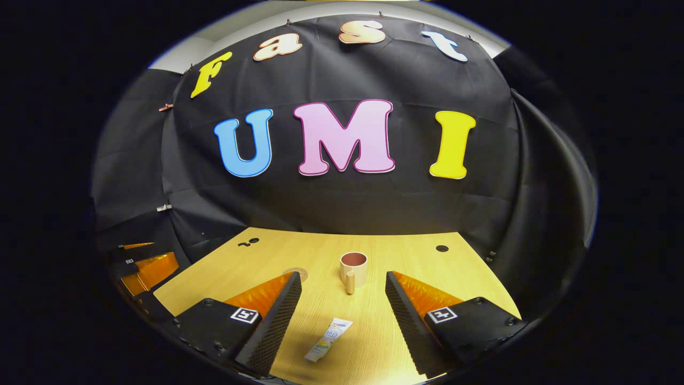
How far does the camera sit from pixel (352, 205)? Roughly is fine. Tell me briefly.
Answer:
Pixel (352, 205) appears at a camera distance of 69 centimetres.
What depth would a depth sensor at the camera report for pixel (350, 279)? Roughly is fine. Tell me briefly.
Answer:
From the lens, pixel (350, 279) is about 38 centimetres away.
distance camera pixel (331, 264)
Roughly is fine. Tell me briefly.
Answer:
The depth of pixel (331, 264) is 56 centimetres.
How far is pixel (403, 138) from where the picture was taken? Roughly is fine. Tell me briefly.
Answer:
Looking through the camera, pixel (403, 138) is about 55 centimetres away.
